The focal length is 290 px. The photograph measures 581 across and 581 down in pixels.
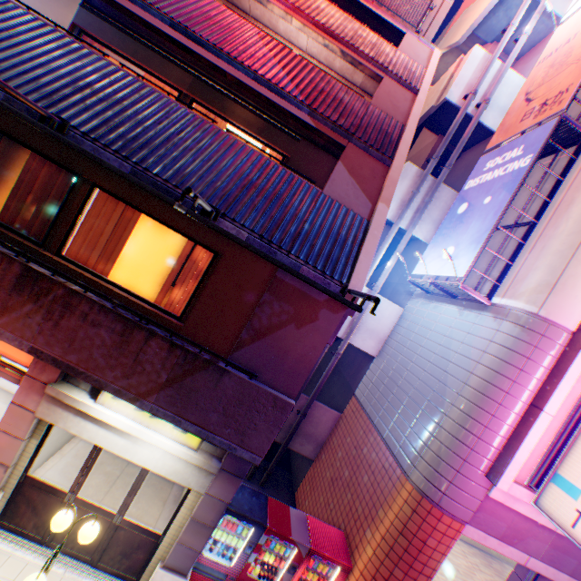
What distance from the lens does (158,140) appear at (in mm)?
4750

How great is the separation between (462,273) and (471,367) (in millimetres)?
2208

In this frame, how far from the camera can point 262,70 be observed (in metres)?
6.46

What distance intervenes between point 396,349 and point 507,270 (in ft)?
13.5

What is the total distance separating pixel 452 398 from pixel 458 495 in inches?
75.2

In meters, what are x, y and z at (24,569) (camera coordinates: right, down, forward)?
(-4.95, 5.19, 5.40)

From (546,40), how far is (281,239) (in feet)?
50.2

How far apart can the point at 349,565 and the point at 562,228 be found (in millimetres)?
8962

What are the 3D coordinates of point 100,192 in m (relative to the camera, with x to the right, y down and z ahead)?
(-3.85, -1.99, 5.88)

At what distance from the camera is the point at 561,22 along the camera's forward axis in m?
9.11

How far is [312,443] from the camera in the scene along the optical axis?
1104cm

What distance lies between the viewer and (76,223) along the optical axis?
568 cm

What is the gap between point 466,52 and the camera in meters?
16.0

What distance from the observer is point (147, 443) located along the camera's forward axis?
5559 mm

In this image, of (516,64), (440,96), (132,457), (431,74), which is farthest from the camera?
(516,64)

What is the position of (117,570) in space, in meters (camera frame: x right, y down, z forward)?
(-3.55, 5.75, 5.97)

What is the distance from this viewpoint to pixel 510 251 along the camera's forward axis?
732 centimetres

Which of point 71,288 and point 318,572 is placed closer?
point 71,288

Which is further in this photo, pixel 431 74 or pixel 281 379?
pixel 431 74

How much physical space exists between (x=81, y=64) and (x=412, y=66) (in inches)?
360

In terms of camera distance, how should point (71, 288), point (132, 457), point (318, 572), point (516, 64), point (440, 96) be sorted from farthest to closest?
point (516, 64)
point (440, 96)
point (318, 572)
point (132, 457)
point (71, 288)

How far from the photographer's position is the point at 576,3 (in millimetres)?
8844

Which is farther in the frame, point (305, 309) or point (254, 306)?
point (254, 306)
